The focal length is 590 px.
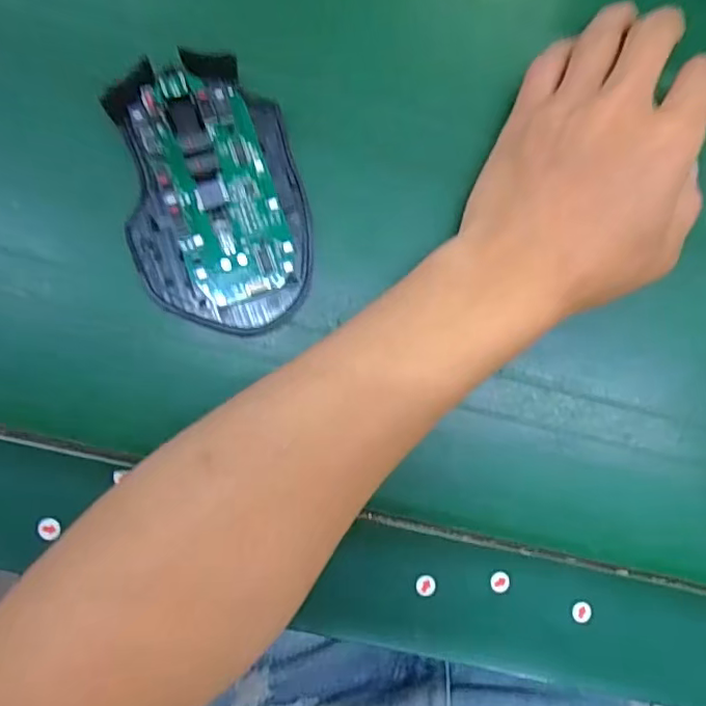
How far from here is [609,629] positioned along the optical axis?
25.6cm

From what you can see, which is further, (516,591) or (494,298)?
(516,591)

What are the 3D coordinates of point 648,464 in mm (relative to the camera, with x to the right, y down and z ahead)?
(134, 51, 270)

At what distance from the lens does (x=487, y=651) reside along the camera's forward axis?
0.820 feet

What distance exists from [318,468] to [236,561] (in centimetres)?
3.8

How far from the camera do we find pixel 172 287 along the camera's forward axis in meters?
0.25

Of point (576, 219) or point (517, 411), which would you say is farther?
point (517, 411)

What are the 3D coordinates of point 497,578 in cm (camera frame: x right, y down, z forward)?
(6.2, 9.6, 25.3)

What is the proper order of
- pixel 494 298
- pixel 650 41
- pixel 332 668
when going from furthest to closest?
pixel 332 668, pixel 650 41, pixel 494 298

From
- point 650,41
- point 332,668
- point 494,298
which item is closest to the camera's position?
point 494,298

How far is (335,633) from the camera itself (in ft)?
0.81

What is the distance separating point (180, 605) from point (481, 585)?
0.13 meters

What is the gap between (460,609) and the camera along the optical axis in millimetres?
251

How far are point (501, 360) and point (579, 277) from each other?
1.78 inches

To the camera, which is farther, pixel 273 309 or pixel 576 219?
pixel 273 309

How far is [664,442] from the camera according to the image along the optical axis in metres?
0.27

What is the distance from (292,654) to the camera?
1.324 ft

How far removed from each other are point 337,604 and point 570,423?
12.9cm

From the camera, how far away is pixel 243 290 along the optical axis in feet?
0.81

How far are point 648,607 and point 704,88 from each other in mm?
219

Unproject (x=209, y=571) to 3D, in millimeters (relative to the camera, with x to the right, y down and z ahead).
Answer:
(-44, 68, 183)

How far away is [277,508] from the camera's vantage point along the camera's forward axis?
19.1cm

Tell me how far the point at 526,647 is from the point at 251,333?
0.579 ft
